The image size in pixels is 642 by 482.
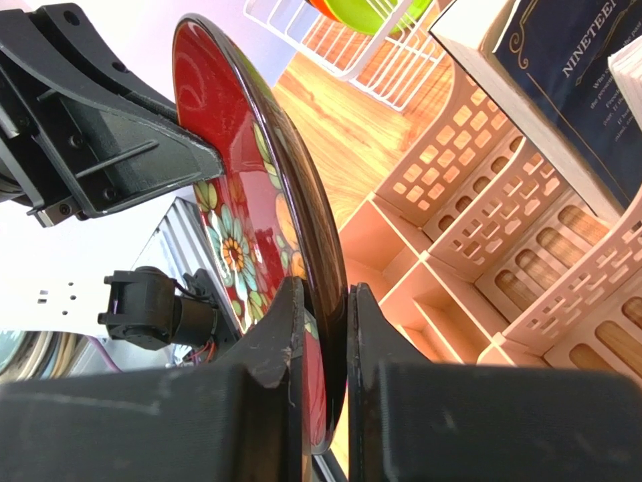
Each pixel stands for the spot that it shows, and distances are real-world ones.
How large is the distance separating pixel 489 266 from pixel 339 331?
0.291m

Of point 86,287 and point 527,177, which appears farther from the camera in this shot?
point 86,287

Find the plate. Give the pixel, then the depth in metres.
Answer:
[243,201], 0.194 metres

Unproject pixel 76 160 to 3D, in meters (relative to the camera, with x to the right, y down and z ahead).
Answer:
(-0.122, -0.040, 0.218)

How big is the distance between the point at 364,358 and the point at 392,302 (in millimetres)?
255

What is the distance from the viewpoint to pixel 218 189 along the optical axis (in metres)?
0.215

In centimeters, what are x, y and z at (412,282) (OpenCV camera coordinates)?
(6.9, 3.2, 32.4)

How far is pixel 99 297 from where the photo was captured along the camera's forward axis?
0.501 m

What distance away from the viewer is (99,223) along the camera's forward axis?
79.8 centimetres

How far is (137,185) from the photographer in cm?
22.7

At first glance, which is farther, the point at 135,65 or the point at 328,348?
the point at 135,65

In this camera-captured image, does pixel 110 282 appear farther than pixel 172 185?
Yes

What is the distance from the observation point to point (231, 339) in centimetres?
57.3

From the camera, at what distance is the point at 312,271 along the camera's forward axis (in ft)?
0.361

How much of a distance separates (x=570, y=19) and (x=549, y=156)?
0.312ft

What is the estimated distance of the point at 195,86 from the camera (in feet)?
0.593

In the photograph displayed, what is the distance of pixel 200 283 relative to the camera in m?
0.659

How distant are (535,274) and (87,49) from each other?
1.103ft
